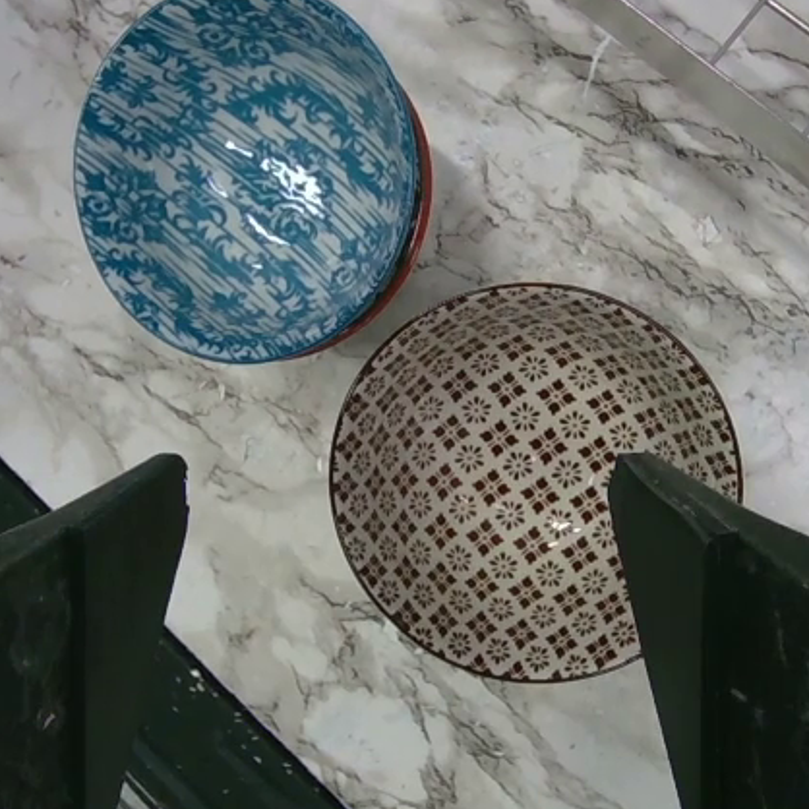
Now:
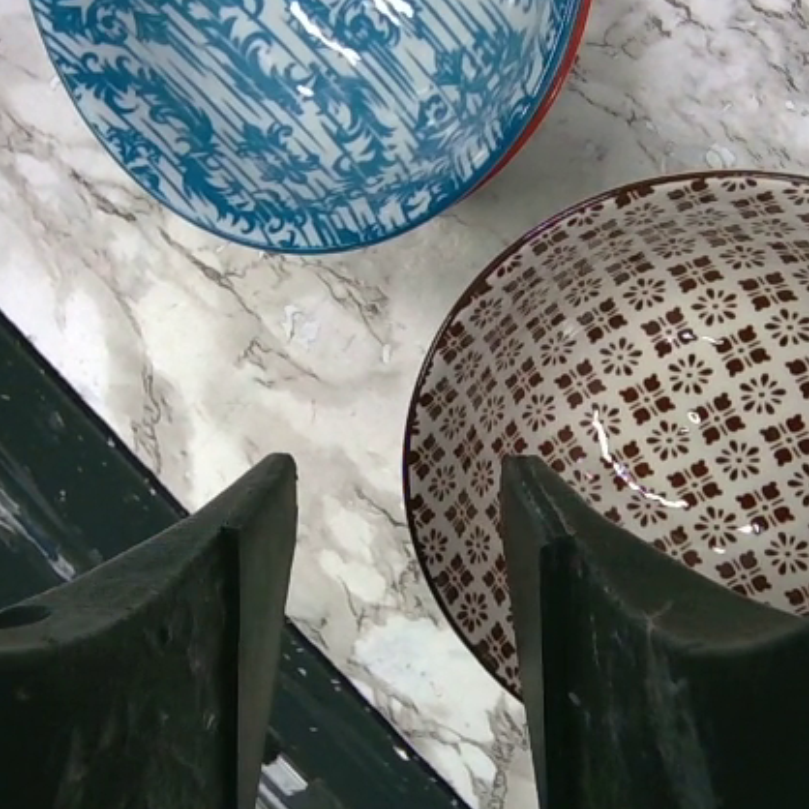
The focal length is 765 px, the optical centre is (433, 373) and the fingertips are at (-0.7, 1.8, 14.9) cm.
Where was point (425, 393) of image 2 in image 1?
[339, 443]
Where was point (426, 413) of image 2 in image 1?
[342, 456]
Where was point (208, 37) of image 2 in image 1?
[189, 239]
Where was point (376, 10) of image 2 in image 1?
[301, 218]
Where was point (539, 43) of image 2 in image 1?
[395, 225]
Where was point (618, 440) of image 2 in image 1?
[483, 469]
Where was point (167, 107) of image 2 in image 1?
[163, 281]
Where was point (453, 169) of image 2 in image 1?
[351, 302]
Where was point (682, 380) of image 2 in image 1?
[520, 421]
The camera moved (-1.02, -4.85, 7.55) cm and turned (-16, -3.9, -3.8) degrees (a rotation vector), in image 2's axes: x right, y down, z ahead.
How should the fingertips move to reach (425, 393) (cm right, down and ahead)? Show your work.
Same point in image 1: (339, 443)
Lens distortion: small
With the camera's turn undone = (339, 443) rotated by (16, 3.9, 3.8) degrees = (394, 223)
Disparity in y = 223 − 393 = -170 px
Pixels from centre = 223 − 373 = -150 px
Depth = (focal length × move down − pixels from centre × move ahead) / disparity = (765 × (-4.85) − (-150) × 7.55) / (-170) = (-3710.25 − (-1132.5)) / (-170) = -2577.75 / (-170) = 15.2 cm
Right of the camera = (x − centre x) × depth / focal length = (425 − 433) × 15.2 / 765 = -0.2 cm
Down from the camera = (y − centre y) × depth / focal length = (393 − 373) × 15.2 / 765 = 0.4 cm
From the fingertips = (right, down, depth) − fingertips = (-0.2, 0.4, 15.2) − (-0.7, 1.8, 14.9) = (0.5, -1.4, 0.3) cm
Would closing now pinch that exact spot? maybe
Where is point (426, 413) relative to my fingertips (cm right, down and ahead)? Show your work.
Same point in image 1: (342, 456)
Lens distortion: small
With the camera's turn undone = (342, 456) rotated by (16, 3.9, 3.8) degrees = (396, 236)
Disparity in y = 236 − 413 = -177 px
Pixels from centre = 236 − 373 = -137 px
Depth = (focal length × move down − pixels from centre × move ahead) / disparity = (765 × (-4.85) − (-137) × 7.55) / (-177) = (-3710.25 − (-1034.35)) / (-177) = -2675.9 / (-177) = 15.1 cm
Right of the camera = (x − centre x) × depth / focal length = (426 − 433) × 15.1 / 765 = -0.1 cm
Down from the camera = (y − centre y) × depth / focal length = (413 − 373) × 15.1 / 765 = 0.8 cm
From the fingertips = (right, down, depth) − fingertips = (-0.1, 0.8, 15.1) − (-0.7, 1.8, 14.9) = (0.6, -1.0, 0.2) cm
Would closing now pinch that exact spot? maybe
